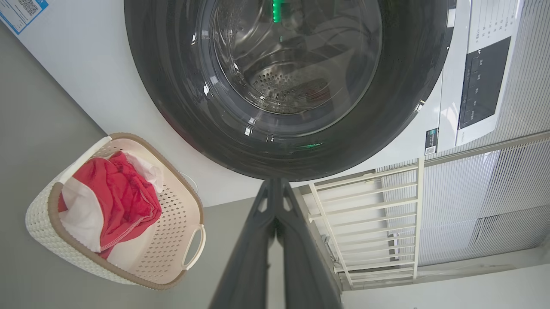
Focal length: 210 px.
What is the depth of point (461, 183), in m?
1.54
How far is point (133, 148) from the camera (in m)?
0.43
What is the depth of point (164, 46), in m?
0.36
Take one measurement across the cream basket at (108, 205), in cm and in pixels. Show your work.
Physical size ≈ 30.8 cm
Edges: (65, 169), (186, 270)
Apparent size = √((186 − 65)² + (270 − 169)²) = 158 px
